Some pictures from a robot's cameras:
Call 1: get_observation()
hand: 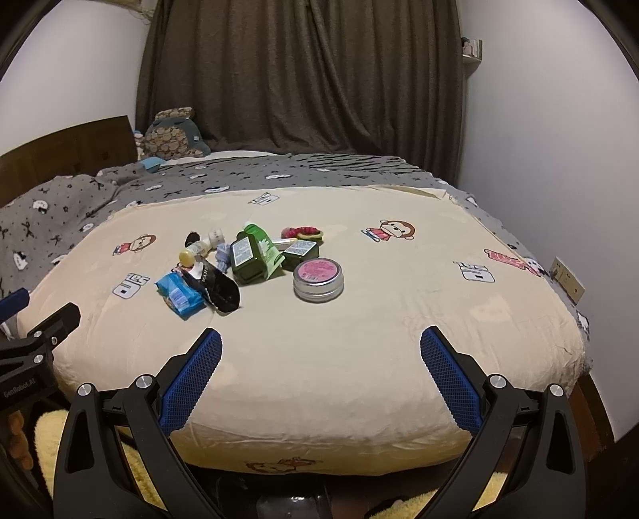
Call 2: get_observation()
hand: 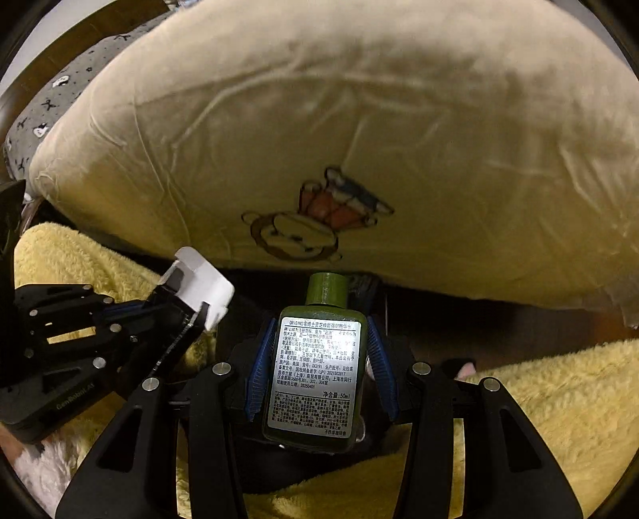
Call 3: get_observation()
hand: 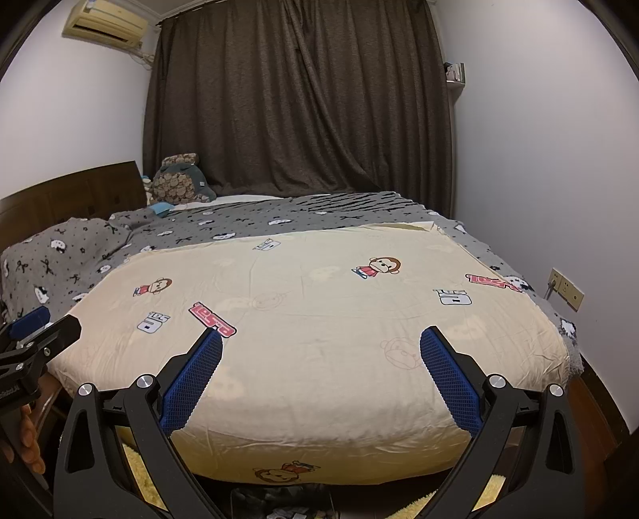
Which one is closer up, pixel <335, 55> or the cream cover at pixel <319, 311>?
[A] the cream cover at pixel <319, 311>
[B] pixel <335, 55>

A

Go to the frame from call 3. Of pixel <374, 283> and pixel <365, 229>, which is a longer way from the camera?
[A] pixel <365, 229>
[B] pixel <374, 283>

A

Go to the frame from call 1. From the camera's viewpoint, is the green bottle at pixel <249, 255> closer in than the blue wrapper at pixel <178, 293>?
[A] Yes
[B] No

B

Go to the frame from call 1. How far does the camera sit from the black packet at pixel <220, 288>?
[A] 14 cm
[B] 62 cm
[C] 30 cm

C

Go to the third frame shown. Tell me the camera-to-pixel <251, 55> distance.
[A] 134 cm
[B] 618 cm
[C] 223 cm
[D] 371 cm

A

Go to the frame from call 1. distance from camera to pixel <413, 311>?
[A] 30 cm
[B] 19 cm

A

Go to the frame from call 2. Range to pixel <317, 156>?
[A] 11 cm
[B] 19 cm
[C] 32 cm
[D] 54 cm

A

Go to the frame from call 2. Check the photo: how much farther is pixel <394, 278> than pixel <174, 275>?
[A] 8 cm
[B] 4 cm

A

